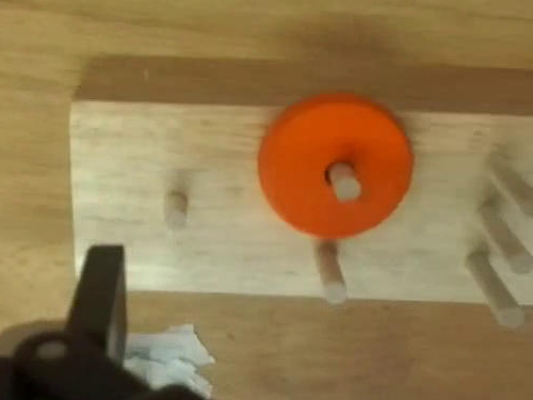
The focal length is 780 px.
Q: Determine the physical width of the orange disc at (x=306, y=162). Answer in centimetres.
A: It's about 3.5 centimetres across.
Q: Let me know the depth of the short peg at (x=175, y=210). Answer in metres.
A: Roughly 0.201 metres from the viewpoint.
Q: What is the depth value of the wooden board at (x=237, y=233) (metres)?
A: About 0.208 metres from the camera.
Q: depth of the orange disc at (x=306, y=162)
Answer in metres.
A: Looks like 0.185 metres.
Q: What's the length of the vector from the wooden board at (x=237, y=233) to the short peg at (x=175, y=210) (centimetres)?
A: It comes to 1.9 centimetres.
